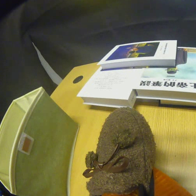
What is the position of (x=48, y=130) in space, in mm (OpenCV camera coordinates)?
(-121, 75, 277)

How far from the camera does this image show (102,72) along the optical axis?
1.367 ft

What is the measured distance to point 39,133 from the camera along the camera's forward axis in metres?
0.252

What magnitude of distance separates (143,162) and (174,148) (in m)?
0.157

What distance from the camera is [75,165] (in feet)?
0.956

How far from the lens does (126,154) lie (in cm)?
11.1

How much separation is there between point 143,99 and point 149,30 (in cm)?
38.1

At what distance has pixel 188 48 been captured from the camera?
335 mm

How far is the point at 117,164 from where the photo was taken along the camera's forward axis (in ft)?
0.338

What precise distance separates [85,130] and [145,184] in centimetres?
29.2

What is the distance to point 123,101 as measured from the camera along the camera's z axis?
283 millimetres

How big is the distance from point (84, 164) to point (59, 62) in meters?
0.822

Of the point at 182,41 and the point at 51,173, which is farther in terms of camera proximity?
the point at 182,41

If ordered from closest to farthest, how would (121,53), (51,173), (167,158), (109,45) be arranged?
1. (167,158)
2. (51,173)
3. (121,53)
4. (109,45)

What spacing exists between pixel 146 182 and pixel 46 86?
1085 millimetres

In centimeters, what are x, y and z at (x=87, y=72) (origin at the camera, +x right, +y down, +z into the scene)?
(-6.6, -15.6, 68.1)

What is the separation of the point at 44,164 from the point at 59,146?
0.233 feet

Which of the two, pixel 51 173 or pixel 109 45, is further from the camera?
pixel 109 45

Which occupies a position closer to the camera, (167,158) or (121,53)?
(167,158)

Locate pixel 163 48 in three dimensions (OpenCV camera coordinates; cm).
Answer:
(18.0, -18.5, 33.1)

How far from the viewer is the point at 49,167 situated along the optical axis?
0.784 feet

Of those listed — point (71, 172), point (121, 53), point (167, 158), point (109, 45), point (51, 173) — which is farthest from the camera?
point (109, 45)

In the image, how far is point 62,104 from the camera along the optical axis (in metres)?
0.546
